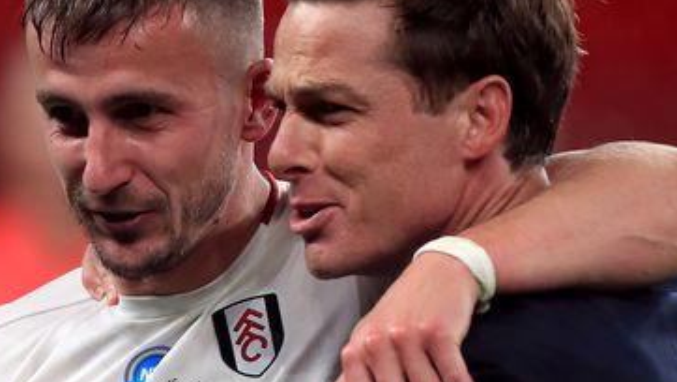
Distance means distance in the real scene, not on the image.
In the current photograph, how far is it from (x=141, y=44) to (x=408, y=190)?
0.49 metres

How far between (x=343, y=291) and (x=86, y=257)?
56 cm

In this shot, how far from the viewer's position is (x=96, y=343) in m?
5.83

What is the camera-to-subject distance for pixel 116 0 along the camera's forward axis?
546 centimetres

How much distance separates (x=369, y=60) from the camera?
16.7ft

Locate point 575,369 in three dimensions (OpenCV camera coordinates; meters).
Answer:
(0.26, 0.20, 4.75)

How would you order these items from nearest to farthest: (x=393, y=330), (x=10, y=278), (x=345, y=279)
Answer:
(x=393, y=330) < (x=345, y=279) < (x=10, y=278)

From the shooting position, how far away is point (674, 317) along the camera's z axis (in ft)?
17.2

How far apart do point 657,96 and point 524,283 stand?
12.6 metres

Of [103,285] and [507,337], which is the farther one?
[103,285]

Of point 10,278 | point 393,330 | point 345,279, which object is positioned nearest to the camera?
point 393,330

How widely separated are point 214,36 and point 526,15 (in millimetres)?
579

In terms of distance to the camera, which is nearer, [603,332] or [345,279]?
[603,332]

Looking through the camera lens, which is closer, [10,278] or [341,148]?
[341,148]

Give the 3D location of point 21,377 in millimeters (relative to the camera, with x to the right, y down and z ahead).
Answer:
(-436, 256, 5848)

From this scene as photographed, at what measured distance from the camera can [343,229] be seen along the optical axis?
5.19 meters

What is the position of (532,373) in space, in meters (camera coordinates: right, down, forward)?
(0.21, 0.20, 4.71)

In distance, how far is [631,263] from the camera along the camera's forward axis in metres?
5.14

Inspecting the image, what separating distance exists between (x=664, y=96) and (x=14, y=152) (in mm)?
5583

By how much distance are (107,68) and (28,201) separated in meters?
6.43

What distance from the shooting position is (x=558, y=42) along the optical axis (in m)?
5.26

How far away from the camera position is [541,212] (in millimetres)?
5163

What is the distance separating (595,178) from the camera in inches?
212
